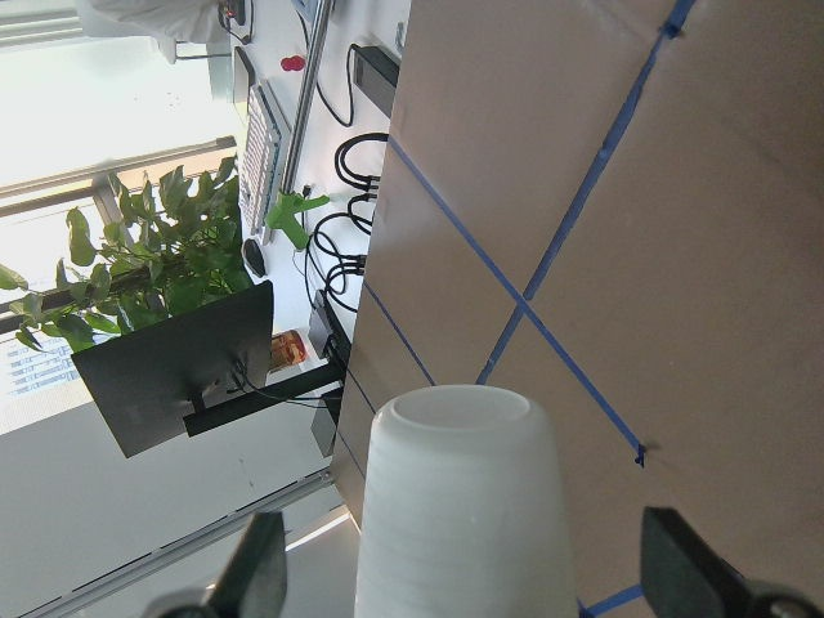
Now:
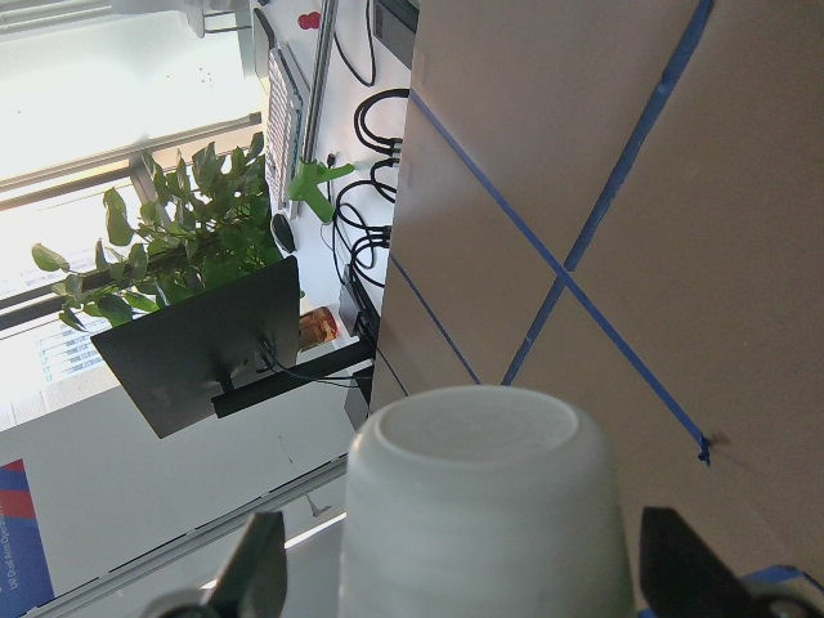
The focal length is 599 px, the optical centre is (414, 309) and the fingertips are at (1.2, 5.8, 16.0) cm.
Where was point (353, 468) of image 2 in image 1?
[376, 436]
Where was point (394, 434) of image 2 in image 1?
[405, 413]
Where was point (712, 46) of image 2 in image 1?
[641, 124]
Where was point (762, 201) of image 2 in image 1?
[682, 248]
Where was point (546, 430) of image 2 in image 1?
[508, 411]
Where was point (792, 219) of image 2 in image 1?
[705, 263]
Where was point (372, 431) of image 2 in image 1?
[389, 411]
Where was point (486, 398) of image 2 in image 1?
[466, 393]
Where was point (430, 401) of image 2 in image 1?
[427, 394]
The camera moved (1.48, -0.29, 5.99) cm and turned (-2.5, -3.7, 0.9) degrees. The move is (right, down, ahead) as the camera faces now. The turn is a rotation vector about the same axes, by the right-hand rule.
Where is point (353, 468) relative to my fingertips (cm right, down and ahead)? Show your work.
In image 1: (376, 436)
Lens distortion: small
With the camera's turn undone = (376, 436) rotated by (2.5, 3.7, -0.9) degrees = (417, 409)
Disparity in x = 417 - 353 = 64 px
Pixels from centre = 417 - 414 = 3 px
Depth = (focal length * move right - pixels from centre * move ahead) / disparity = (599 * 1.48 - 3 * 5.99) / 64 = (886.52 - 17.97) / 64 = 868.55 / 64 = 13.6 cm
Right of the camera = (x - centre x) * depth / focal length = (353 - 414) * 13.6 / 599 = -1.4 cm
Down from the camera = (y - centre y) * depth / focal length = (468 - 309) * 13.6 / 599 = 3.6 cm
From the fingertips = (right, down, depth) - fingertips = (-1.4, 3.6, 13.6) - (1.2, 5.8, 16.0) = (-2.6, -2.2, -2.4) cm
If I closed now, would that point be between the fingertips? no
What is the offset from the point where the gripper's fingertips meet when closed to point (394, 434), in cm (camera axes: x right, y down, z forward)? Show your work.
In image 1: (405, 413)
Lens distortion: small
With the camera's turn undone = (405, 413) rotated by (2.5, 3.7, -0.9) degrees = (445, 386)
Disparity in x = 445 - 394 = 51 px
Pixels from centre = 445 - 414 = 31 px
Depth = (focal length * move right - pixels from centre * move ahead) / disparity = (599 * 1.48 - 31 * 5.99) / 51 = (886.52 - 185.69) / 51 = 700.83 / 51 = 13.7 cm
Right of the camera = (x - centre x) * depth / focal length = (394 - 414) * 13.7 / 599 = -0.5 cm
Down from the camera = (y - centre y) * depth / focal length = (434 - 309) * 13.7 / 599 = 2.9 cm
From the fingertips = (right, down, depth) - fingertips = (-0.5, 2.9, 13.7) - (1.2, 5.8, 16.0) = (-1.7, -2.9, -2.3) cm
If I closed now, would that point be between the fingertips? no
